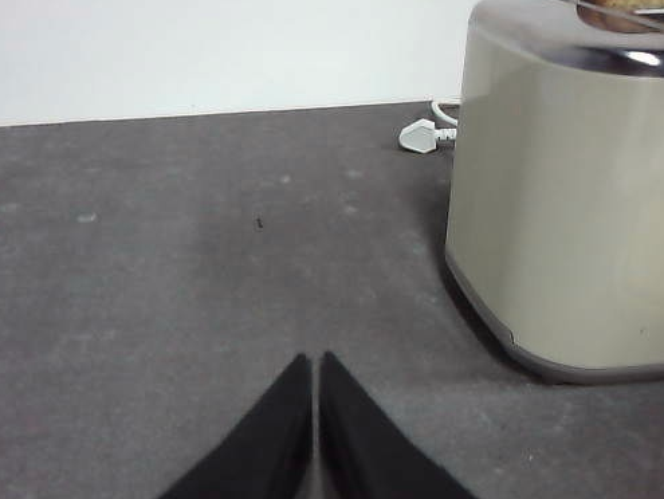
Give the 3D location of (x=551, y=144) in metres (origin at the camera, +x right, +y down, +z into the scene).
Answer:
(0.097, -0.047, 0.272)

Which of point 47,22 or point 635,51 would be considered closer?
point 635,51

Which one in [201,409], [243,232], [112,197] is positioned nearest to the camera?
[201,409]

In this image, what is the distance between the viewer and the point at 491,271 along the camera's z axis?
339 millimetres

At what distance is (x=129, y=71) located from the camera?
2.286 ft

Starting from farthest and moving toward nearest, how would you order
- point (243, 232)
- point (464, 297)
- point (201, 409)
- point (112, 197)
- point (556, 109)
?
point (112, 197)
point (243, 232)
point (464, 297)
point (201, 409)
point (556, 109)

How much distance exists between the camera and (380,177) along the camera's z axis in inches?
22.58

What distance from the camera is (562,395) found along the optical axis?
333 mm

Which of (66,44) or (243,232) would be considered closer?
(243,232)

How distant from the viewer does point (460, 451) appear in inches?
11.87

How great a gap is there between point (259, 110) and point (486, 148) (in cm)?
47.2

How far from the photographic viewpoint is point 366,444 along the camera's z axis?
0.087 meters

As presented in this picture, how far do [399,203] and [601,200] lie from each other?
265 millimetres

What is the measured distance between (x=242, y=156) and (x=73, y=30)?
0.249m

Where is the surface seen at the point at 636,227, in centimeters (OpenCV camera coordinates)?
(13.3, -1.0, 27.1)

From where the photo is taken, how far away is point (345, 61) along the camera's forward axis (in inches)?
28.93

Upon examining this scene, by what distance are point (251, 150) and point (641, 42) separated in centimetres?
44.1

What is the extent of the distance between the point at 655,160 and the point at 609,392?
0.140 meters

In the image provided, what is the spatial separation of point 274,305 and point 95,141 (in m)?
0.372

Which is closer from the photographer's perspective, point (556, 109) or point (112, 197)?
point (556, 109)

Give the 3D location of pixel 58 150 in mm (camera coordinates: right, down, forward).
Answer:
(-290, -105, 637)

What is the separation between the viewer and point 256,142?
2.137 ft

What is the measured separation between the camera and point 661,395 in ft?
1.094
